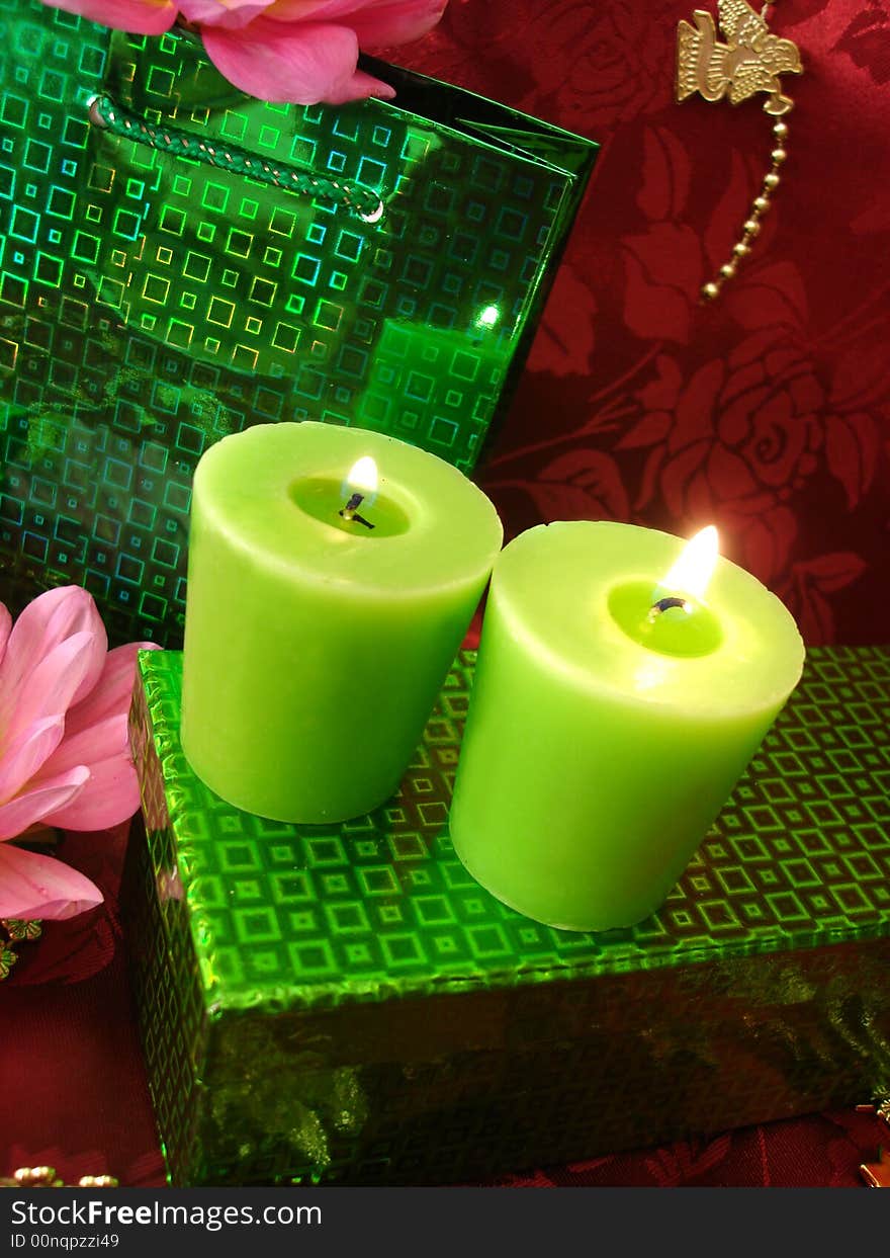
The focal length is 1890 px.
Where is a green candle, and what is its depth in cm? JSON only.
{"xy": [610, 718], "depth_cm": 28.0}
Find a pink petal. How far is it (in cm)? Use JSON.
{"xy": [285, 60], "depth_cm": 32.0}
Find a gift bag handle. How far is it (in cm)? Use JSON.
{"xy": [236, 159], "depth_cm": 33.7}
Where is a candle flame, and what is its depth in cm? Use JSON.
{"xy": [694, 565], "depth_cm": 30.0}
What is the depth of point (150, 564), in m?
0.381
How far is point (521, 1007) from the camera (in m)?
0.305
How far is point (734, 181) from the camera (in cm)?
39.2
